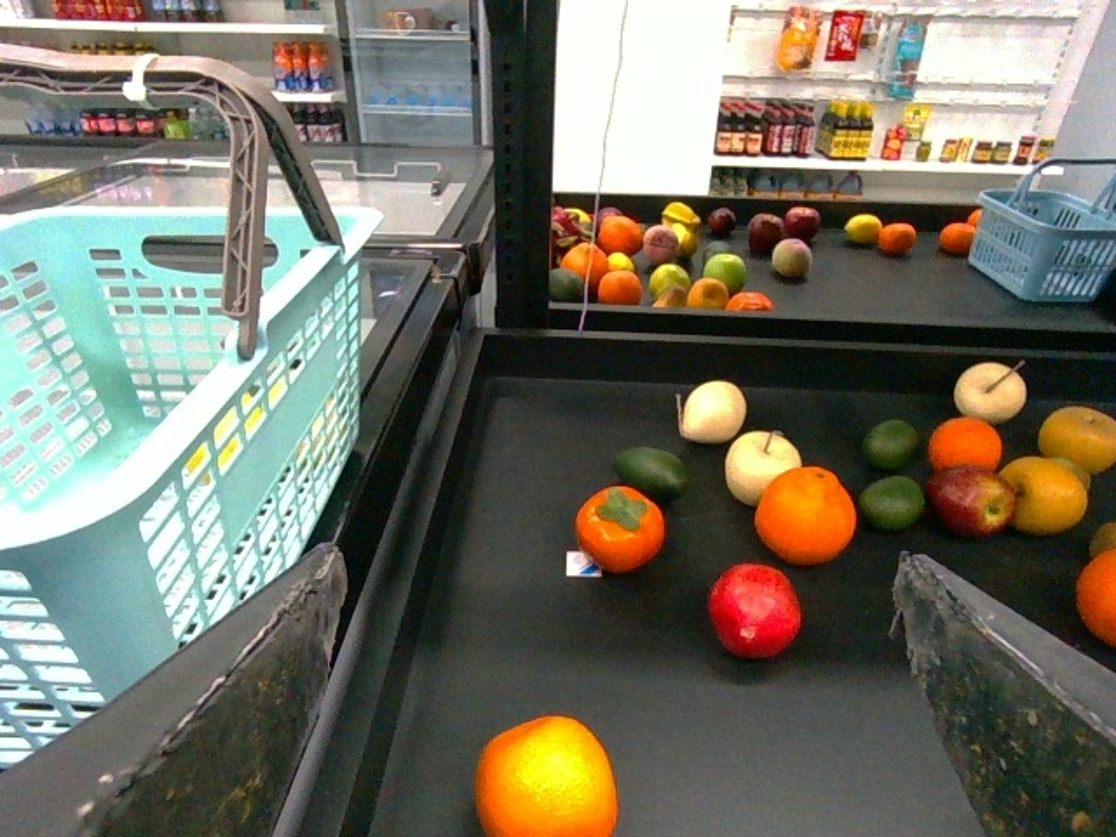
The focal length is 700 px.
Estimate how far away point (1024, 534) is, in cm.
75.9
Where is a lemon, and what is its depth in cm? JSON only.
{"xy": [862, 227], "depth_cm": 165.0}
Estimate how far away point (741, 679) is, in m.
0.583
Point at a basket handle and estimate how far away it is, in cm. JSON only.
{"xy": [262, 122], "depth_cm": 32.4}
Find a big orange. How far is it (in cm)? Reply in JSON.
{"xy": [544, 771], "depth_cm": 43.4}
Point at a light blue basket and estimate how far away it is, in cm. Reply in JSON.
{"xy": [171, 466], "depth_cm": 24.5}
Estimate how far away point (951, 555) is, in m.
0.728
